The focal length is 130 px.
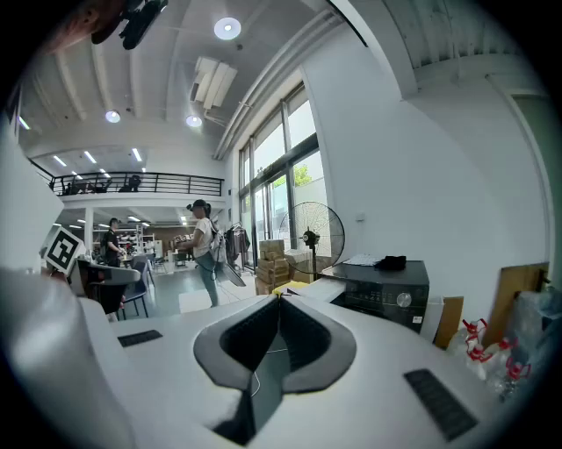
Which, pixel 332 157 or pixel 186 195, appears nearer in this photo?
pixel 332 157

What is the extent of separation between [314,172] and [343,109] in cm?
108.3

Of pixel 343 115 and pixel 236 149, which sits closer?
pixel 343 115

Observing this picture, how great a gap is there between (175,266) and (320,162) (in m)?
6.65

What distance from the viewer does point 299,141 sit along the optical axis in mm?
2397

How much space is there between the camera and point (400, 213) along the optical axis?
977 millimetres

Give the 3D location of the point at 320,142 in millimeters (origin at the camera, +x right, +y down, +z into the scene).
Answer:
(543, -1194, 1650)

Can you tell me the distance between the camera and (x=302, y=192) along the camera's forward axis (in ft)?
7.90

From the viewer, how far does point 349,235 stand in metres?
1.39

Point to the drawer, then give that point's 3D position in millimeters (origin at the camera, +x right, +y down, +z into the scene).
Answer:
(329, 287), at (259, 325, 654)

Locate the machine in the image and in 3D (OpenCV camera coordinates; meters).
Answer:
(386, 294), at (0.473, 0.304, 0.465)

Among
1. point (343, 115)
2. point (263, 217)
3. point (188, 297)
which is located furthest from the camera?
point (263, 217)

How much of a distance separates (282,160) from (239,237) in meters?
2.38

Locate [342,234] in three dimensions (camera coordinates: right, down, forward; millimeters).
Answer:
(592, 75, 1211)

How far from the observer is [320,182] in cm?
207.4

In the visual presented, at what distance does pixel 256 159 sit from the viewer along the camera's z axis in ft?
12.77

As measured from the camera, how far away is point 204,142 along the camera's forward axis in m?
4.79

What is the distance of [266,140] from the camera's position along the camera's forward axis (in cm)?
345.6

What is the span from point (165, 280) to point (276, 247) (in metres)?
3.86
